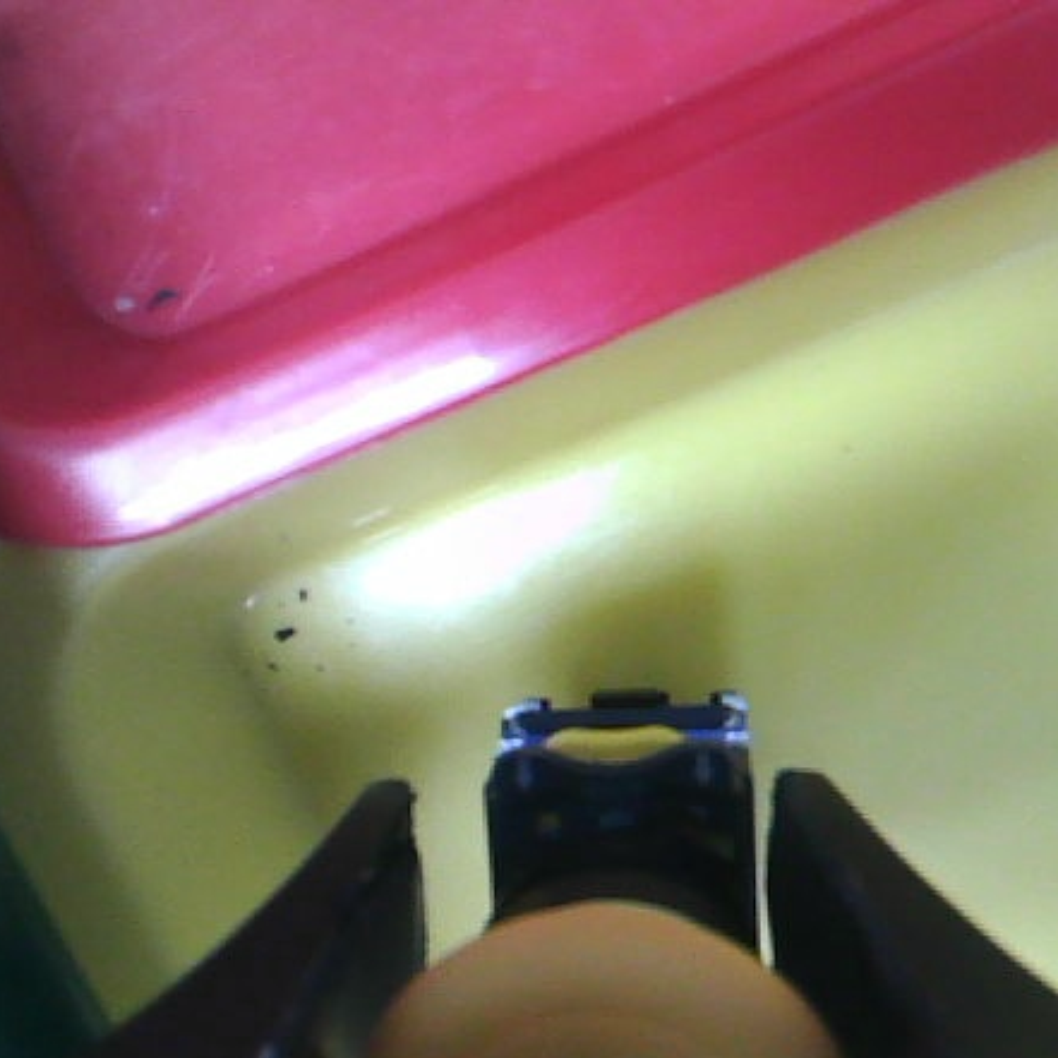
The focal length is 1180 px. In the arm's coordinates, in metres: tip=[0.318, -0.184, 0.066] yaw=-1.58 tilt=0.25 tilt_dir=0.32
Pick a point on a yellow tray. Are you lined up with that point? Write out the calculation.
Yellow tray: at (992, 490)
Going straight down, the gripper lands at: (622, 872)
Gap right in the picture: about 0.047 m
Gap up in the picture: about 0.033 m
Picture right, in the arm's axes = (cos(yaw), sin(yaw)) = (cos(-1.58), sin(-1.58)) = (-0.009, -1.000)
Picture up, in the arm's axes = (-sin(yaw), cos(yaw)) = (1.000, -0.009)
Move = gap right * picture right + gap up * picture up = 0.047 * (-0.009, -1.000) + 0.033 * (1.000, -0.009) = (0.033, -0.047) m
New position = tip + move = (0.318, -0.184) + (0.033, -0.047) = (0.351, -0.231) m
Distance to move = sqrt(0.033^2 + (-0.047)^2) = 0.057 m
Lined up (within 0.02 m)? 0.057 >= 0.02, so no
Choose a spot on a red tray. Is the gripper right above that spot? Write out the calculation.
Red tray: at (411, 205)
Going straight down, the gripper lands at: (622, 872)
Gap right in the picture: about -0.029 m
Gap up in the picture: about 0.073 m
Picture right, in the arm's axes = (cos(yaw), sin(yaw)) = (cos(-1.58), sin(-1.58)) = (-0.009, -1.000)
Picture up, in the arm's axes = (-sin(yaw), cos(yaw)) = (1.000, -0.009)
Move = gap right * picture right + gap up * picture up = -0.029 * (-0.009, -1.000) + 0.073 * (1.000, -0.009) = (0.073, 0.028) m
New position = tip + move = (0.318, -0.184) + (0.073, 0.028) = (0.391, -0.156) m
Distance to move = sqrt(0.073^2 + 0.028^2) = 0.078 m
Lined up (within 0.02 m)? 0.078 >= 0.02, so no
